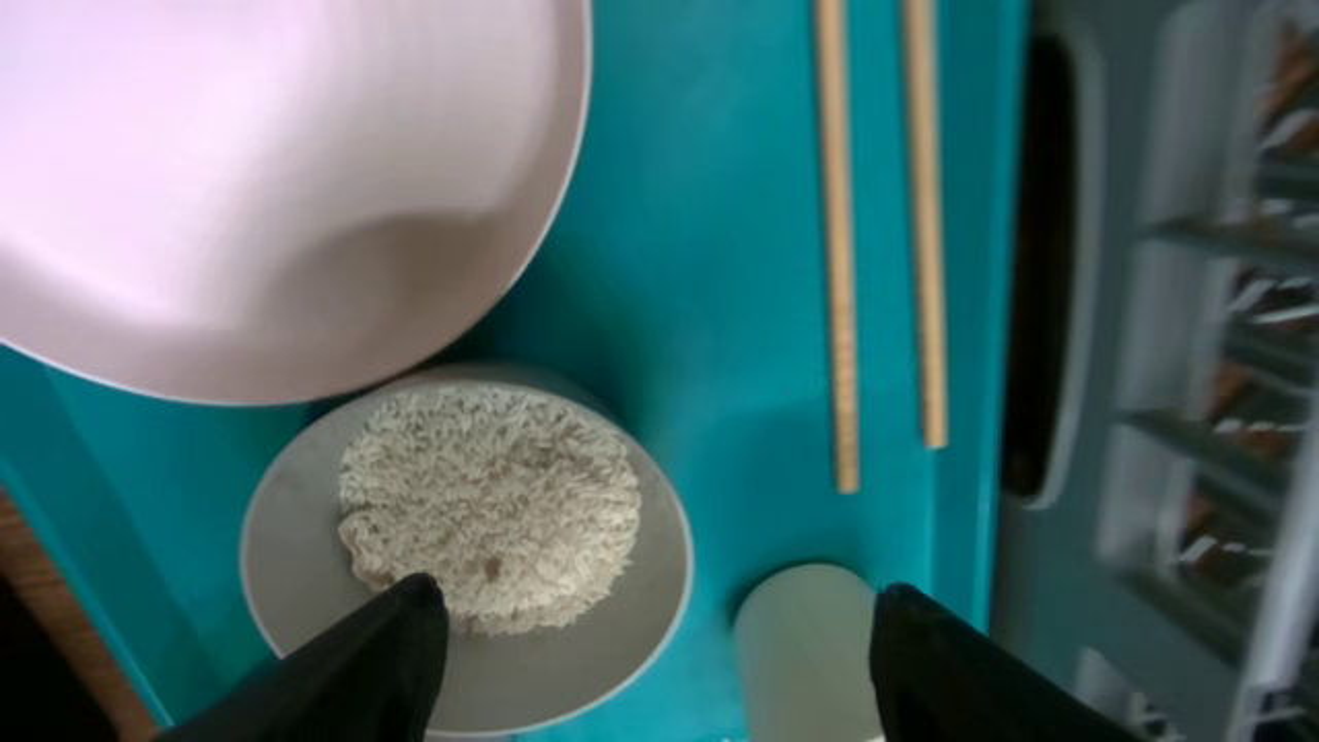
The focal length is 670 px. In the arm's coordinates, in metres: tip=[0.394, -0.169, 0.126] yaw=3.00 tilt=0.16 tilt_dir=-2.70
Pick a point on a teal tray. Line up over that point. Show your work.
Teal tray: pixel (662, 306)
Spot straight below the gripper: (606, 336)
Offset right in the picture ≈ 0.018 m
Offset up in the picture ≈ 0.009 m
Picture right, in the arm's axes = (cos(yaw), sin(yaw)) = (cos(3.00), sin(3.00)) = (-0.990, 0.141)
Picture up, in the arm's axes = (-sin(yaw), cos(yaw)) = (-0.141, -0.990)
Move = offset right * picture right + offset up * picture up = 0.018 * (-0.990, 0.141) + 0.009 * (-0.141, -0.990) = (-0.019, -0.006) m
New position = tip + move = (0.394, -0.169) + (-0.019, -0.006) = (0.375, -0.175) m
Length of the move = sqrt((-0.019)^2 + (-0.006)^2) = 0.01992 m
Lined up before the move (within 0.02 m)? 0.01992 < 0.02, so yes
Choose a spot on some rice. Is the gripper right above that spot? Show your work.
Rice: pixel (487, 481)
Spot straight below the gripper: (606, 336)
Offset right in the picture ≈ -0.040 m
Offset up in the picture ≈ -0.046 m
Picture right, in the arm's axes = (cos(yaw), sin(yaw)) = (cos(3.00), sin(3.00)) = (-0.990, 0.141)
Picture up, in the arm's axes = (-sin(yaw), cos(yaw)) = (-0.141, -0.990)
Move = offset right * picture right + offset up * picture up = -0.040 * (-0.990, 0.141) + (-0.046) * (-0.141, -0.990) = (0.046, 0.040) m
New position = tip + move = (0.394, -0.169) + (0.046, 0.040) = (0.440, -0.129) m
Length of the move = sqrt(0.046^2 + 0.040^2) = 0.061 m
Lined up (within 0.02 m)? 0.061 >= 0.02, so no
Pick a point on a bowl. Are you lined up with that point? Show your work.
Bowl: pixel (528, 679)
Spot straight below the gripper: (606, 336)
Offset right in the picture ≈ -0.029 m
Offset up in the picture ≈ -0.105 m
Picture right, in the arm's axes = (cos(yaw), sin(yaw)) = (cos(3.00), sin(3.00)) = (-0.990, 0.141)
Picture up, in the arm's axes = (-sin(yaw), cos(yaw)) = (-0.141, -0.990)
Move = offset right * picture right + offset up * picture up = -0.029 * (-0.990, 0.141) + (-0.105) * (-0.141, -0.990) = (0.044, 0.100) m
New position = tip + move = (0.394, -0.169) + (0.044, 0.100) = (0.438, -0.069) m
Length of the move = sqrt(0.044^2 + 0.100^2) = 0.109 m
Lined up (within 0.02 m)? 0.109 >= 0.02, so no
